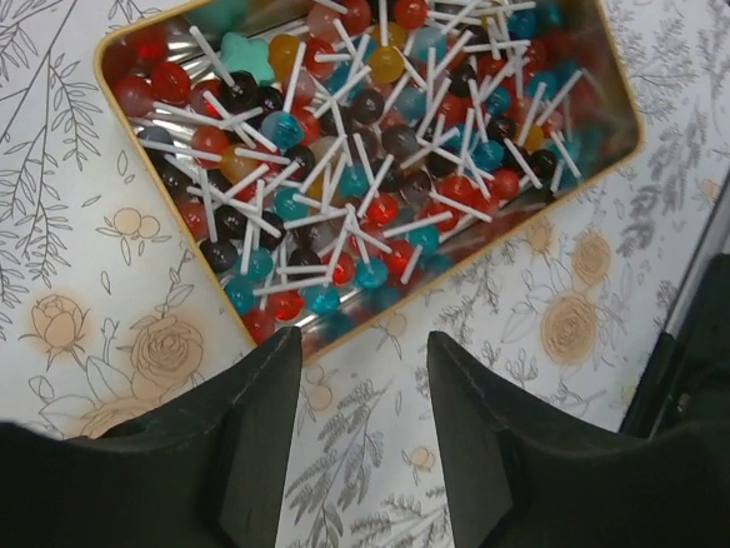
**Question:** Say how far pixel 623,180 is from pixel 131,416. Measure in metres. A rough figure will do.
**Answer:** about 0.27 metres

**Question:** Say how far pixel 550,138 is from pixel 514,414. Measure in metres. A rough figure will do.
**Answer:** about 0.19 metres

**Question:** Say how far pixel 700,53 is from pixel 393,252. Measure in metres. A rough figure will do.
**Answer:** about 0.25 metres

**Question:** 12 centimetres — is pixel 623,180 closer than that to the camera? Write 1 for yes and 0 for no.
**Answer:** 0

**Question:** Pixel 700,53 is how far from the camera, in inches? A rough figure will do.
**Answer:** about 12 inches

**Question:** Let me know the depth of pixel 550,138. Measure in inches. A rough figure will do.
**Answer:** about 9 inches

